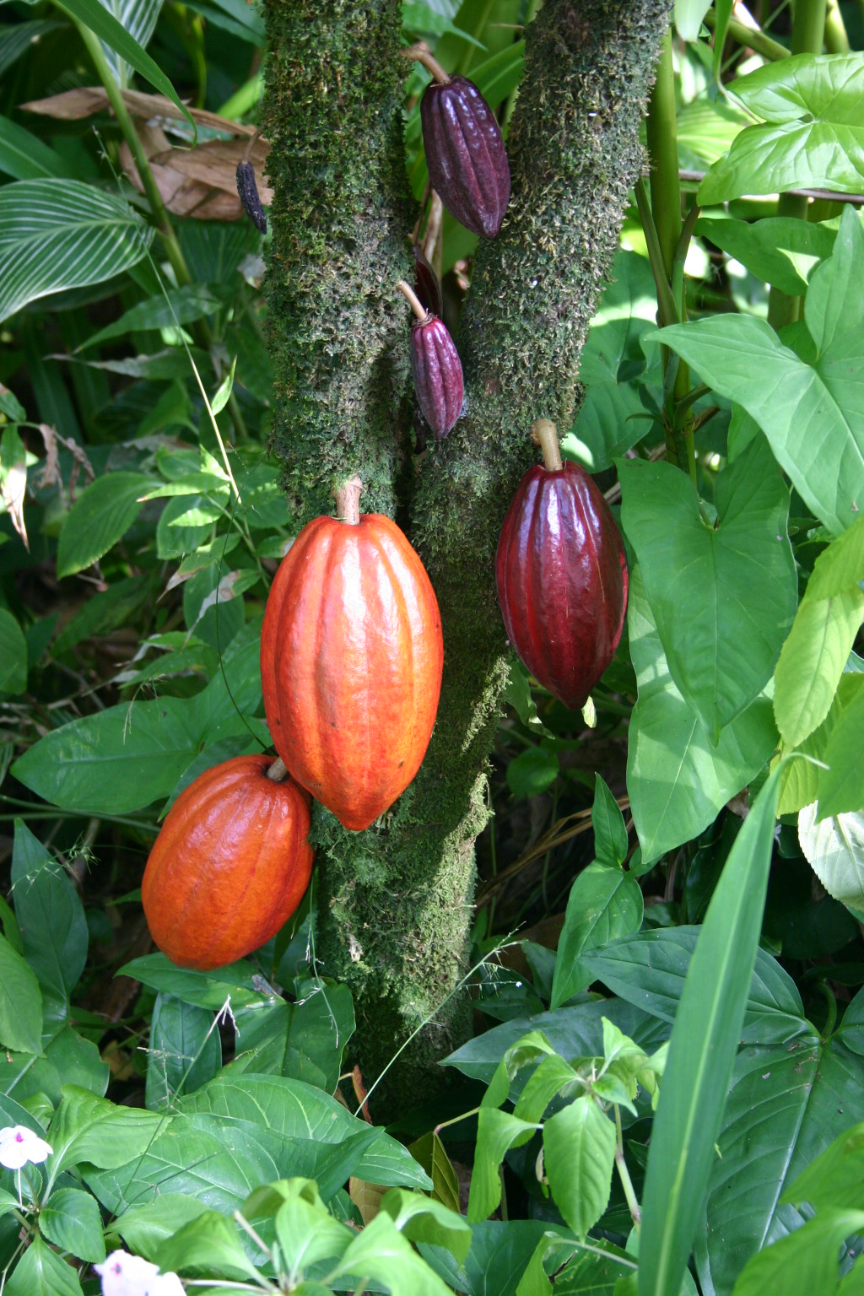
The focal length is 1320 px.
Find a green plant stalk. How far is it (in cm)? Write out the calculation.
Position in the image: (667, 237)
Edges: (667, 31), (694, 478)
Apparent size = √((694 - 667)² + (478 - 31)²) = 448 px
Physical size ≈ 29.9 cm
Distance = focal length × physical size / apparent size = 1320 × 29.9 / 448 = 88.1 cm
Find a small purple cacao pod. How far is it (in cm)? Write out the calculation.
Position in the image: (563, 580)
Edges: (559, 459), (573, 708)
Apparent size = √((573 - 559)² + (708 - 459)²) = 249 px
Physical size ≈ 14.4 cm
Distance = focal length × physical size / apparent size = 1320 × 14.4 / 249 = 76.3 cm
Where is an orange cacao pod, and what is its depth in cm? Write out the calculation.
Position in the image: (351, 662)
Edges: (348, 483), (353, 828)
Apparent size = √((353 - 348)² + (828 - 483)²) = 345 px
Physical size ≈ 19.3 cm
Distance = focal length × physical size / apparent size = 1320 × 19.3 / 345 = 73.8 cm
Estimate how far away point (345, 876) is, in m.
0.909
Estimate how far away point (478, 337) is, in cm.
78.6
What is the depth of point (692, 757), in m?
0.799
